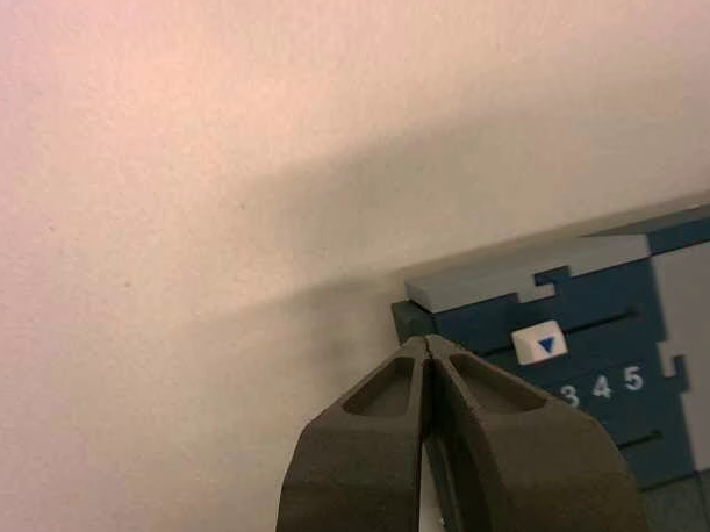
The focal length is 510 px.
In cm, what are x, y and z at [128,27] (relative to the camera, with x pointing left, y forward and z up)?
(12.3, 28.4, 13.1)

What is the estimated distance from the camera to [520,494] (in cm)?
6.8

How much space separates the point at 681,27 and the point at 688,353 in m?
0.211

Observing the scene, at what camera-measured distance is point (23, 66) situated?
0.283 metres

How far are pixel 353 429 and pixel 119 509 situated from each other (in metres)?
0.265

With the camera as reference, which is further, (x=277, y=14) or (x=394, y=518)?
(x=277, y=14)

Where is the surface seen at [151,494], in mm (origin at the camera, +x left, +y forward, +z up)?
(113, 288, -128)

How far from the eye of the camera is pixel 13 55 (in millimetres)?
283

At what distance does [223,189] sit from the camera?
0.941 feet

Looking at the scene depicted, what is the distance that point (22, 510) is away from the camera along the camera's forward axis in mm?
286

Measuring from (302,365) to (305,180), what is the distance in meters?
0.105

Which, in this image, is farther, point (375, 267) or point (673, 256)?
point (375, 267)

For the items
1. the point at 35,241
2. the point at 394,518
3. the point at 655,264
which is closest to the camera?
the point at 394,518

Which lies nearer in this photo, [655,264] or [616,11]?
[655,264]

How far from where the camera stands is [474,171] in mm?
290

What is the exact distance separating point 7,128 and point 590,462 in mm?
323

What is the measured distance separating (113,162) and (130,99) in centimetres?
3.6

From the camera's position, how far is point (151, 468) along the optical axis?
0.943 feet

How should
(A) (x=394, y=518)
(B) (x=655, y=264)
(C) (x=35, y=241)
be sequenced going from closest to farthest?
(A) (x=394, y=518) → (B) (x=655, y=264) → (C) (x=35, y=241)

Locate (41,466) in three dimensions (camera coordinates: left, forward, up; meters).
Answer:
(0.171, 0.286, -0.110)

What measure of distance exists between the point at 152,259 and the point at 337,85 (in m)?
0.142

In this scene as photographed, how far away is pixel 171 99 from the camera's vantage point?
285mm

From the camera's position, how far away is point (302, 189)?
288mm
